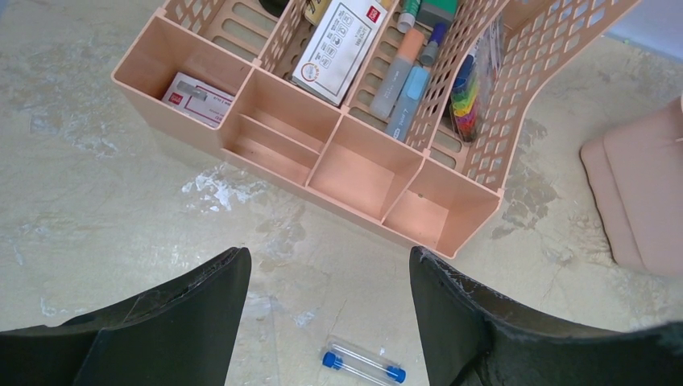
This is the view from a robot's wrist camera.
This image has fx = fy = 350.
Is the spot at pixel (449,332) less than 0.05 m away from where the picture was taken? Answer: no
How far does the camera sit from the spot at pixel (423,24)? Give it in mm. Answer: Maybe 420 mm.
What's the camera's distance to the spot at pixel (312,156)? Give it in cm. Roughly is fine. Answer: Maybe 31 cm.
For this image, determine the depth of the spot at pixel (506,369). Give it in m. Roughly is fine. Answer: Roughly 0.06 m from the viewpoint.
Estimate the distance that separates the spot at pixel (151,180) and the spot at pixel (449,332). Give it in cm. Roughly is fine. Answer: roughly 31 cm
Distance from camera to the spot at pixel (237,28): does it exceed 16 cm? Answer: yes
